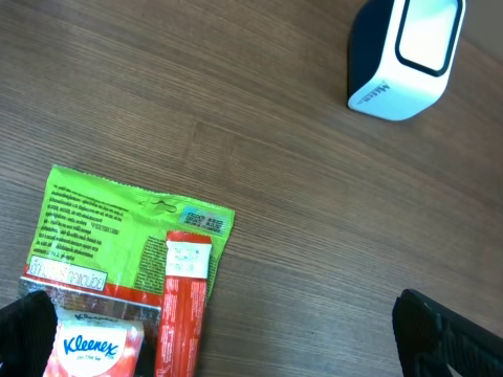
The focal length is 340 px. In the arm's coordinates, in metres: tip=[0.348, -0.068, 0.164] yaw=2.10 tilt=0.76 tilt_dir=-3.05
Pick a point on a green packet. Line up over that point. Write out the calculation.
Green packet: at (131, 226)
Where the gripper would land: (141, 281)
Gap right in the image ≈ -0.009 m
Gap up in the image ≈ 0.038 m
Image right, in the arm's axes = (cos(yaw), sin(yaw)) = (cos(2.10), sin(2.10)) = (-0.505, 0.863)
Image up, in the arm's axes = (-sin(yaw), cos(yaw)) = (-0.863, -0.505)
Move = gap right × image right + gap up × image up = -0.009 × (-0.505, 0.863) + 0.038 × (-0.863, -0.505) = (-0.028, -0.027) m
Target = tip + move = (0.348, -0.068) + (-0.028, -0.027) = (0.320, -0.095) m
Length of the move = √((-0.028)² + (-0.027)²) = 0.039 m
Lined up already (within 0.02 m)? 0.039 ≥ 0.02, so no
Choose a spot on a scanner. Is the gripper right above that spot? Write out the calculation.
Scanner: at (410, 58)
Where the gripper would land: (141, 281)
Gap right in the image ≈ 0.231 m
Gap up in the image ≈ 0.205 m
Image right, in the arm's axes = (cos(yaw), sin(yaw)) = (cos(2.10), sin(2.10)) = (-0.505, 0.863)
Image up, in the arm's axes = (-sin(yaw), cos(yaw)) = (-0.863, -0.505)
Move = gap right × image right + gap up × image up = 0.231 × (-0.505, 0.863) + 0.205 × (-0.863, -0.505) = (-0.294, 0.096) m
Target = tip + move = (0.348, -0.068) + (-0.294, 0.096) = (0.054, 0.028) m
Length of the move = √((-0.294)² + 0.096²) = 0.309 m
Lined up (within 0.02 m)? 0.309 ≥ 0.02, so no
